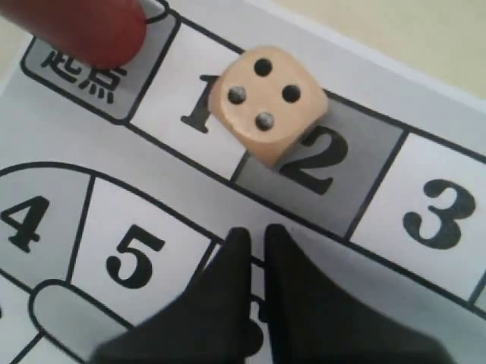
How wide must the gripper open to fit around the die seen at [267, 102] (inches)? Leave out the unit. 1.2
